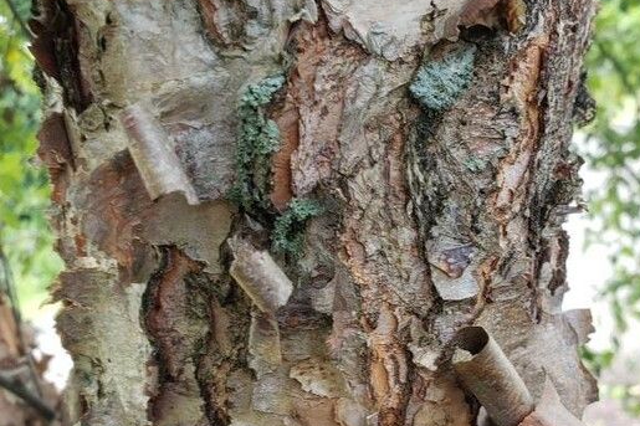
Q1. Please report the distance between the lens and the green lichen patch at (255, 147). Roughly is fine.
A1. 564 mm.

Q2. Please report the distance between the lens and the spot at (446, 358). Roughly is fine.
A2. 590 mm.

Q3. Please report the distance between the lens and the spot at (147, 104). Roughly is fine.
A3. 563 mm.

